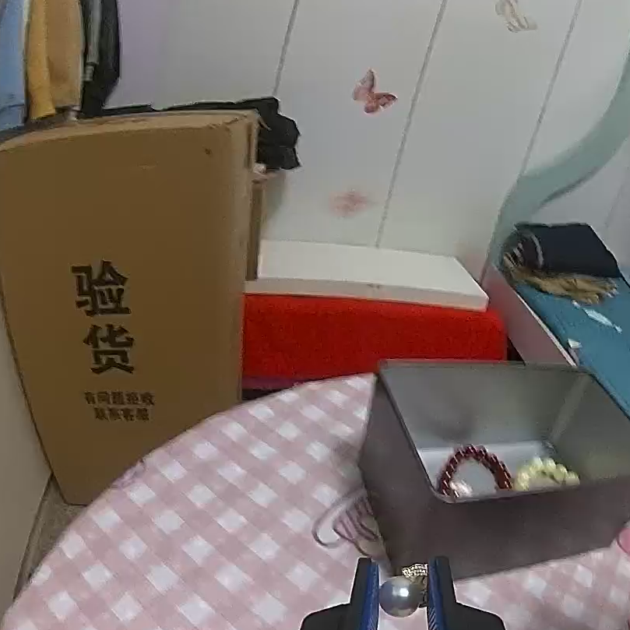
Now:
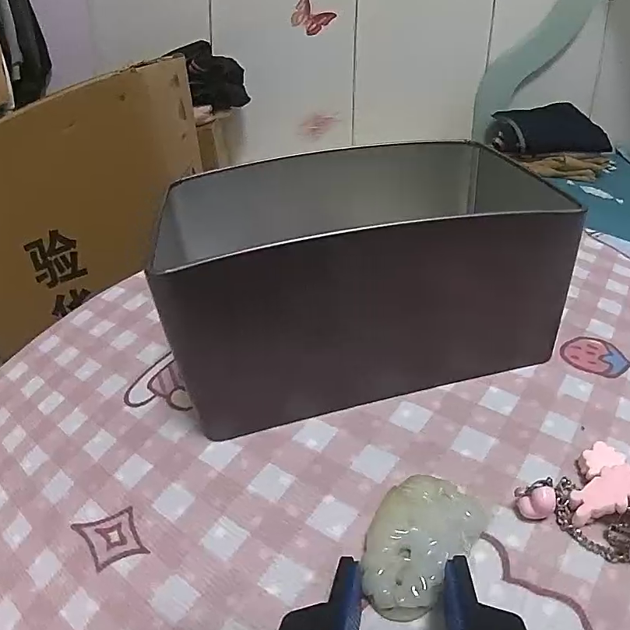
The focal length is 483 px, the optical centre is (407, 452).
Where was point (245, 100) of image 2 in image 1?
[294, 164]
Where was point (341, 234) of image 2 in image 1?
[551, 489]
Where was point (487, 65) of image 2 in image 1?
[520, 175]
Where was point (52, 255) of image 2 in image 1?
[98, 285]
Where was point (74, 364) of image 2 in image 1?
[244, 484]
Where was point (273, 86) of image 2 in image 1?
[322, 155]
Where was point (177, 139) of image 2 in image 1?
[241, 200]
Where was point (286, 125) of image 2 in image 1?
[322, 196]
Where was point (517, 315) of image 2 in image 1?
[607, 525]
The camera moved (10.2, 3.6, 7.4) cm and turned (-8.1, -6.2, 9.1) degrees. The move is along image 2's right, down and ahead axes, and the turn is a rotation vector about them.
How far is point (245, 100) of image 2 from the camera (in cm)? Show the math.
In image 1: (294, 164)
Lens distortion: too large to triangulate
Depth ~ 94.4 cm
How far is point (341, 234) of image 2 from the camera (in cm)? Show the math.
In image 1: (551, 489)
Lens distortion: too large to triangulate
Depth ~ 12.2 cm
